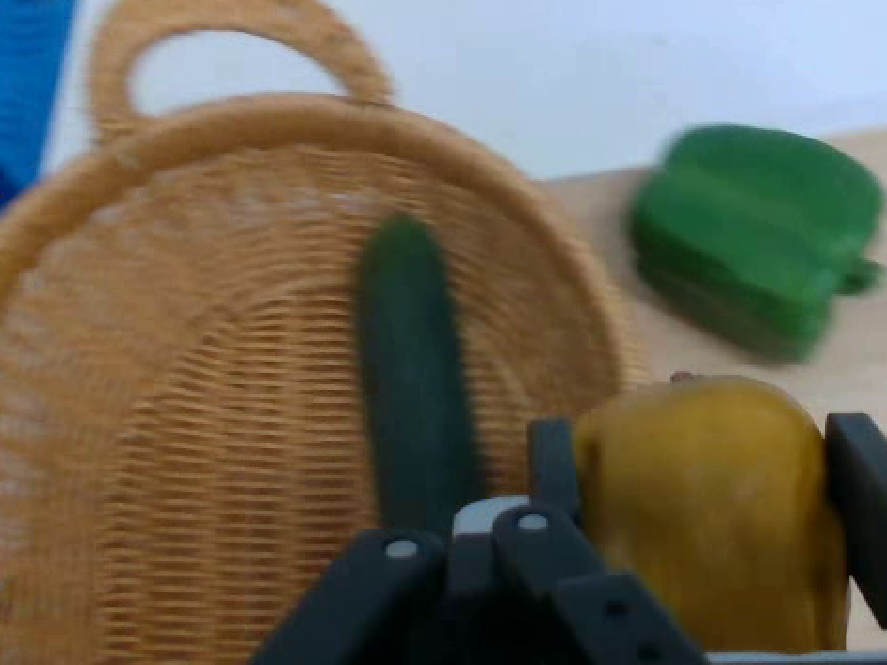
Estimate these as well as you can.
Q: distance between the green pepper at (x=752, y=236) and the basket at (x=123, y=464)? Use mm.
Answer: ~256 millimeters
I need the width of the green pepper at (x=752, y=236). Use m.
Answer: Probably around 0.08 meters.
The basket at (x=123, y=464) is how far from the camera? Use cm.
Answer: About 45 centimeters from the camera.
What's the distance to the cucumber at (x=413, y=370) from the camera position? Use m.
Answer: About 0.40 meters from the camera.
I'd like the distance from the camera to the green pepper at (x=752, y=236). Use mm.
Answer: That's 381 millimeters.
